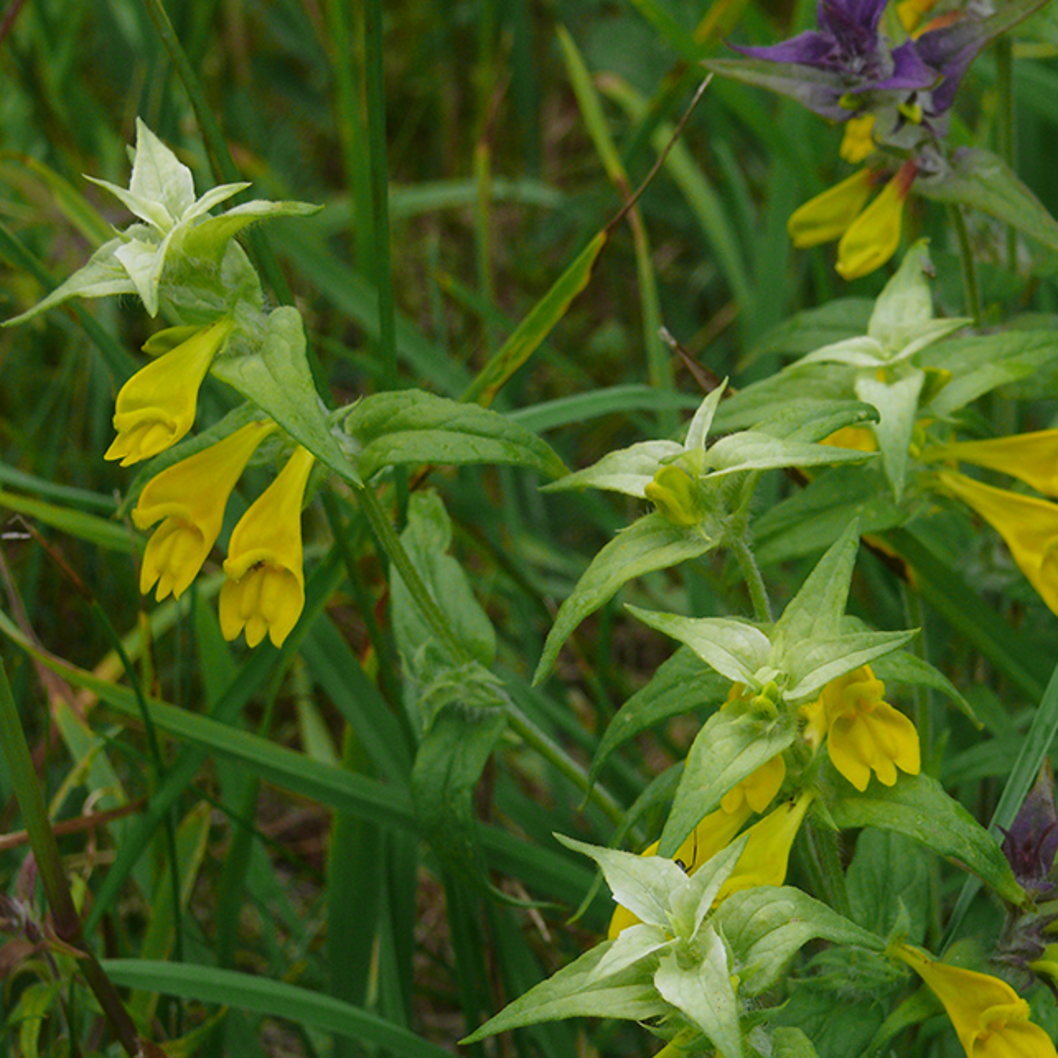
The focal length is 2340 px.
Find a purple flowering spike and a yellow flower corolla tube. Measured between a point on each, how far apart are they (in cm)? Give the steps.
Purple flowering spike: at (847, 42), depth ~ 23.7 cm
Yellow flower corolla tube: at (267, 559), depth ~ 20.4 cm
Difference across the image ~ 7.5 cm
Depth difference = 23.7 - 20.4 = 3.3 cm
Straight-line distance = sqrt(difference across the image**2 + depth difference**2) = sqrt(7.5**2 + 3.3**2) = 8.2 cm
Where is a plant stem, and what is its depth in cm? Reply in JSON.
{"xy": [458, 653], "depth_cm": 22.2}
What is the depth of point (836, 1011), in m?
0.206
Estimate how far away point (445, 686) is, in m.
0.221
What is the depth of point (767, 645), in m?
0.192
